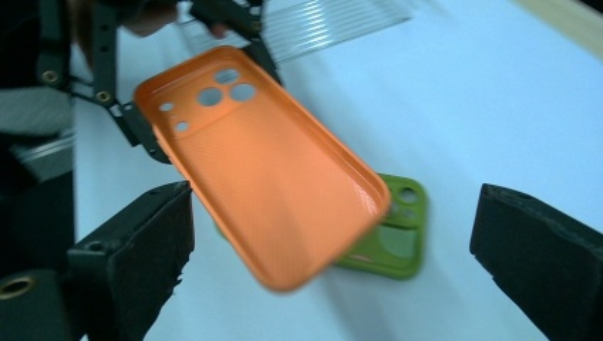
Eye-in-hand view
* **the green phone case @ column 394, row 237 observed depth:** 21.4 centimeters.
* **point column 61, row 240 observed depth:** 31.5 centimeters.
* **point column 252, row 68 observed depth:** 20.3 centimeters.
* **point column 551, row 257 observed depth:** 6.7 centimeters.
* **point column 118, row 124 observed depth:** 16.5 centimeters.
